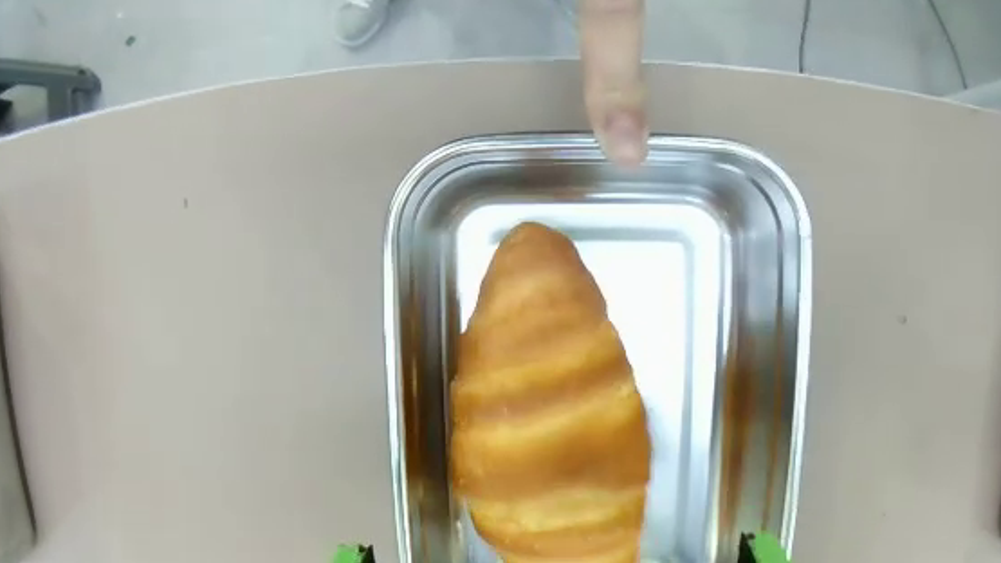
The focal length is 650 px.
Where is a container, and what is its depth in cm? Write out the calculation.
Position in the image: (767, 383)
Edges: (388, 418), (803, 418)
Size in the image = 803 - 388 = 415 px
Actual size ≈ 13.0 cm
Distance = focal length · actual size / size in the image = 650 · 13.0 / 415 = 20.4 cm
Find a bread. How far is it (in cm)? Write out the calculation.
Position in the image: (551, 426)
Edges: (451, 432), (648, 432)
Size in the image = 648 - 451 = 197 px
Actual size ≈ 6.4 cm
Distance = focal length · actual size / size in the image = 650 · 6.4 / 197 = 21.1 cm
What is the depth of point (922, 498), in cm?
25.6
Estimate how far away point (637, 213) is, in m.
0.233
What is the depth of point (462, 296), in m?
0.239
